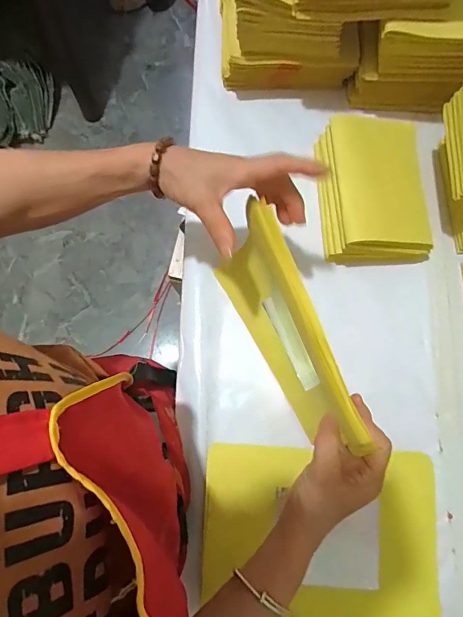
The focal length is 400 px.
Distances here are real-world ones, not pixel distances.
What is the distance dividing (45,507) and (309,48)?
20.65 inches

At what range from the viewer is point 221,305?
0.483 m

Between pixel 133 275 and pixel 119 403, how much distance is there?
1.170 metres

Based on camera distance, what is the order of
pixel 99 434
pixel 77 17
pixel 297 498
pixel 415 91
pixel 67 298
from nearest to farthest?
pixel 99 434, pixel 297 498, pixel 415 91, pixel 67 298, pixel 77 17

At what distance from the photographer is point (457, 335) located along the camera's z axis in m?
0.497

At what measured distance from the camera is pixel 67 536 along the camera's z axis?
0.640 ft

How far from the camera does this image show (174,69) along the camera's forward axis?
1.681 meters

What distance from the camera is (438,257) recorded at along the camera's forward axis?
0.506 m

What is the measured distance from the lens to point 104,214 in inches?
57.37

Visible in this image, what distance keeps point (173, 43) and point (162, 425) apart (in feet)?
5.827

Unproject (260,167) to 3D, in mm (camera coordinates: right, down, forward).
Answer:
(23, -115, 322)

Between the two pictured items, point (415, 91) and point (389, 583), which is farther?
point (415, 91)

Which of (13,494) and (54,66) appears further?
(54,66)

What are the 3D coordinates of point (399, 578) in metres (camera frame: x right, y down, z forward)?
(0.161, 0.259, 0.393)

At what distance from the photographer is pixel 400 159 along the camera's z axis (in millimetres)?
495

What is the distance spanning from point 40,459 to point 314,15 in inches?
18.91

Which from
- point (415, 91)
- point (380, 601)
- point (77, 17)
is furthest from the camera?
point (77, 17)

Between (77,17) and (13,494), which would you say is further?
(77,17)

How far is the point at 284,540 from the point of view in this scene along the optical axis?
1.056 feet

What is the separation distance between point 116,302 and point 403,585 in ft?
3.940

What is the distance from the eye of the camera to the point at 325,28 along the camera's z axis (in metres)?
0.438

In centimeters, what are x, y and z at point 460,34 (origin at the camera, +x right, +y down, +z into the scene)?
(24.5, -29.4, 42.4)
